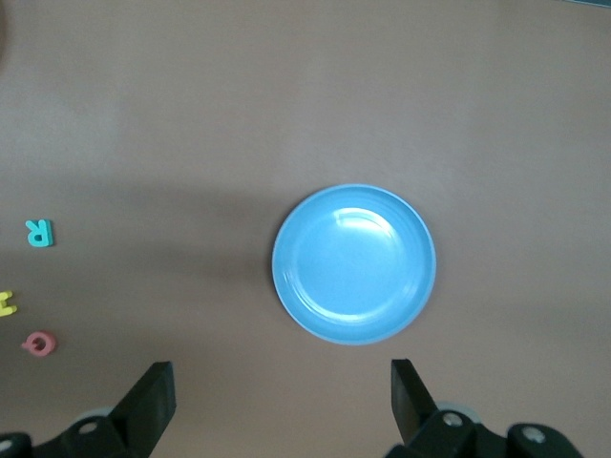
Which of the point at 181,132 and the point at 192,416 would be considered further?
the point at 192,416

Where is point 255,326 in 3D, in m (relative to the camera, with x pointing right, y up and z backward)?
(-0.068, -0.125, -0.480)

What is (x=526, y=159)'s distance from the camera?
45.5 cm

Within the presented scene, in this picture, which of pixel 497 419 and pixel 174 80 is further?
pixel 497 419

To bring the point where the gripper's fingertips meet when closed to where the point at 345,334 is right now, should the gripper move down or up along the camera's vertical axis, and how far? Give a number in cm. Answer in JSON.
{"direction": "down", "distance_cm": 7.1}

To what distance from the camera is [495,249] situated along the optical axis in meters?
0.47

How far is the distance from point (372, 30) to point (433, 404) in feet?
1.45

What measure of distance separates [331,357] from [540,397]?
285 mm

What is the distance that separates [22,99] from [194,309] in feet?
1.10

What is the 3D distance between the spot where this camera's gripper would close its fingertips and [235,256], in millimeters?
319

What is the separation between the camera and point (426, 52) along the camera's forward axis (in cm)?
44.2

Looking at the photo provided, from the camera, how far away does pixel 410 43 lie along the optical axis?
44.1 centimetres

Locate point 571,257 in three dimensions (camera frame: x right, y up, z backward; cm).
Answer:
(33.7, -3.4, -46.8)

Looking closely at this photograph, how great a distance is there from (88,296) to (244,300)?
204mm

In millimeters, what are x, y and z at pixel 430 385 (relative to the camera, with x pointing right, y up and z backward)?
(163, -206, -487)

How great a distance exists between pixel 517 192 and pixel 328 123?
0.826 ft

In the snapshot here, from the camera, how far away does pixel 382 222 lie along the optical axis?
459 mm

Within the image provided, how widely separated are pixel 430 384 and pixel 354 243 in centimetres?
21.5

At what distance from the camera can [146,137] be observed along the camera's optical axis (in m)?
0.46

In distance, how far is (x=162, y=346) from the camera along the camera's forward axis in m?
0.48

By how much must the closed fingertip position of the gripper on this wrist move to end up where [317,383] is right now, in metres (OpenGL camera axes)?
(0.024, -0.142, -0.324)

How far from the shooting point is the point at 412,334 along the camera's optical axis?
1.574 feet

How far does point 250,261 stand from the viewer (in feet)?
1.55

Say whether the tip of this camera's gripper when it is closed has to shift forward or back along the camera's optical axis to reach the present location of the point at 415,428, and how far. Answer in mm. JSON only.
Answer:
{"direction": "back", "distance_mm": 49}

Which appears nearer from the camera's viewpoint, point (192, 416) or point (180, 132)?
point (180, 132)
